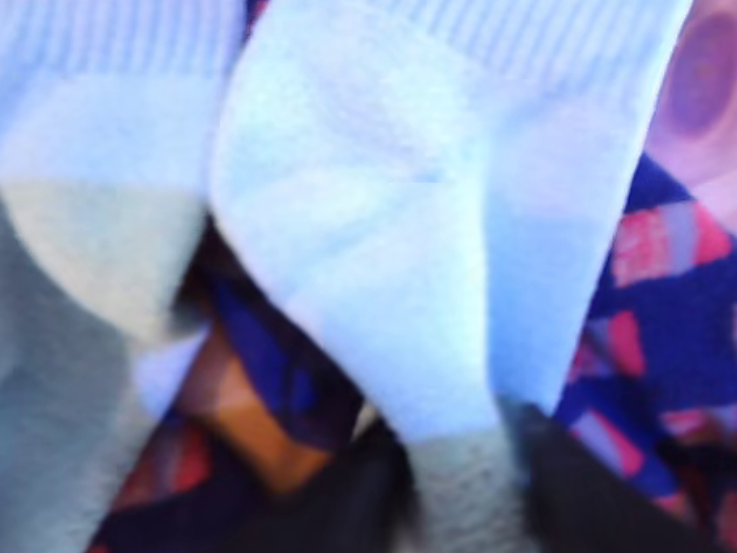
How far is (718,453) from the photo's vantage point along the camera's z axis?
0.433 feet

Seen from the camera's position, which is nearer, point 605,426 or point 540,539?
point 540,539

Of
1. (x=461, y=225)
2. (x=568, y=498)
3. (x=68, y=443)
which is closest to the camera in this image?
(x=568, y=498)

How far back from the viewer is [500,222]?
0.421 feet

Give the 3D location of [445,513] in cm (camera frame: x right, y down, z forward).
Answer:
(1.2, 3.6, 11.1)

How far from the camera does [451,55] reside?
0.13 metres

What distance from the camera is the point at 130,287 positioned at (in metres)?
0.13

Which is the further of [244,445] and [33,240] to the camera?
[244,445]

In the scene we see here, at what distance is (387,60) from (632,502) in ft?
0.27

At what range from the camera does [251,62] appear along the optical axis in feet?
0.42

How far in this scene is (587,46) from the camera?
0.434ft

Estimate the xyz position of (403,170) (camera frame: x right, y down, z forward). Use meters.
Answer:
(0.006, -0.018, 0.124)

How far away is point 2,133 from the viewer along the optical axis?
13.2 centimetres

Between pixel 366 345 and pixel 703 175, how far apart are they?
9.2cm

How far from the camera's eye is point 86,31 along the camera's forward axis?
0.443ft

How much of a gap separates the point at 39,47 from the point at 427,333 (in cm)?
8.5

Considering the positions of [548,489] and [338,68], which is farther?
[338,68]

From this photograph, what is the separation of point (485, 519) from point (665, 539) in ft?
0.11

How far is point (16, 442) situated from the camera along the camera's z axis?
0.14 meters

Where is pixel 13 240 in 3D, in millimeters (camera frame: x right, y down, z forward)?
(-60, -6, 132)

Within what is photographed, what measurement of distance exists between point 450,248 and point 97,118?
66mm

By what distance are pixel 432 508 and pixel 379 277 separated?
0.04m

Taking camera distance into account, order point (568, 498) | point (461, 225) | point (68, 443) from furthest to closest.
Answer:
1. point (68, 443)
2. point (461, 225)
3. point (568, 498)
